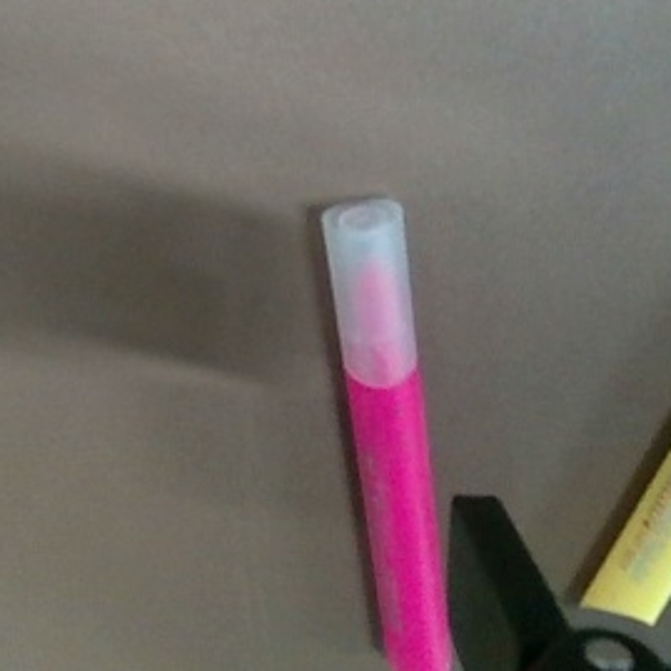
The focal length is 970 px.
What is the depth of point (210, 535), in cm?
22.3
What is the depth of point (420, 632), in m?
0.23
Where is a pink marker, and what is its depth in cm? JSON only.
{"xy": [362, 233], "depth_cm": 18.3}
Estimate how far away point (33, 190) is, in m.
0.19
